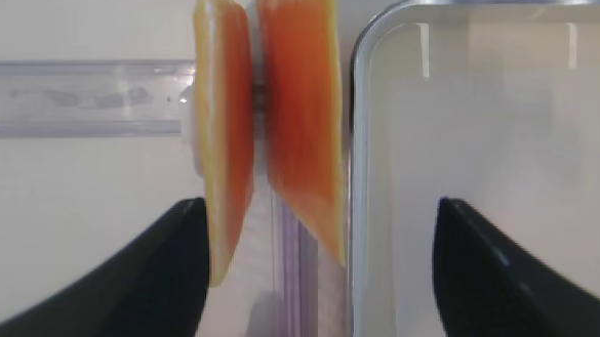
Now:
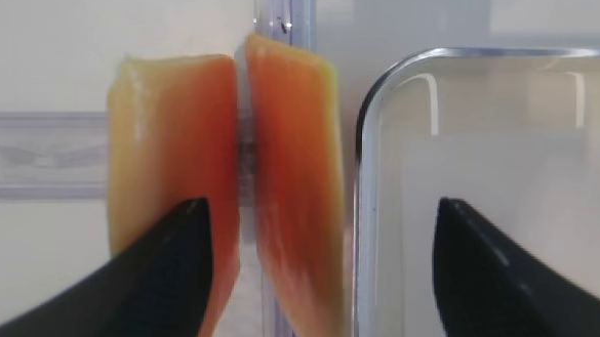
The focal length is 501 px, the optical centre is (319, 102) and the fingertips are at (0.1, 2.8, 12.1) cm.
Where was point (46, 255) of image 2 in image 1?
[88, 185]
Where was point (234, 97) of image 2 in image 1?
[248, 45]
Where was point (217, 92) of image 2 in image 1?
[241, 36]
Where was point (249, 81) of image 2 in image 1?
[261, 29]
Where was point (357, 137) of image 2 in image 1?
[350, 78]
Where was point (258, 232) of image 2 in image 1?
[269, 160]
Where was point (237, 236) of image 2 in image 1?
[252, 164]
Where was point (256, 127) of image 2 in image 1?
[268, 67]
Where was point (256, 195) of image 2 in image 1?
[267, 127]
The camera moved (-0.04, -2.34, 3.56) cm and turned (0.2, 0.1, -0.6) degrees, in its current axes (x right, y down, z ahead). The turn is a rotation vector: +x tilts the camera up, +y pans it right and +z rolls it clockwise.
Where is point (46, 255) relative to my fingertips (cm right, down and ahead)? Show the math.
In image 1: (88, 185)
Lens distortion: small
With the camera's turn undone = (88, 185) rotated by (-0.2, -0.1, 0.6) degrees = (86, 184)
Parallax in y = 184 − 255 = -71 px
Pixels from centre = 184 − 102 = 82 px
Depth = (focal length × move down − pixels from centre × move ahead) ÷ parallax = (501 × (-2.34) − 82 × 3.56) ÷ (-71) = (-1172.34 − 291.92) ÷ (-71) = -1464.26 ÷ (-71) = 20.6 cm
Right of the camera ≈ -11.1 cm
Down from the camera ≈ 6.2 cm
From the fingertips = (right, down, depth) − fingertips = (-11.1, 6.2, 20.6) − (0.1, 2.8, 12.1) = (-11.2, 3.4, 8.5) cm
Would the fingertips close on that exact spot? no
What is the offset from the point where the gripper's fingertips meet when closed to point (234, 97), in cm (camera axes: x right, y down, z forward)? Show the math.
In image 1: (248, 45)
Lens distortion: small
With the camera's turn undone = (248, 45) rotated by (-0.2, -0.1, 0.6) degrees = (248, 46)
Parallax in y = 46 − 97 = -51 px
Pixels from centre = 46 − 102 = -56 px
Depth = (focal length × move down − pixels from centre × move ahead) ÷ parallax = (501 × (-2.34) − (-56) × 3.56) ÷ (-51) = (-1172.34 − (-199.36)) ÷ (-51) = -972.98 ÷ (-51) = 19.1 cm
Right of the camera = (x − centre x) × depth ÷ focal length = (234 − 319) × 19.1 ÷ 501 = -3.2 cm
Down from the camera = (y − centre y) × depth ÷ focal length = (97 − 102) × 19.1 ÷ 501 = -0.2 cm
From the fingertips = (right, down, depth) − fingertips = (-3.2, -0.2, 19.1) − (0.1, 2.8, 12.1) = (-3.3, -3.0, 7.0) cm
Would the fingertips close on that exact spot? no
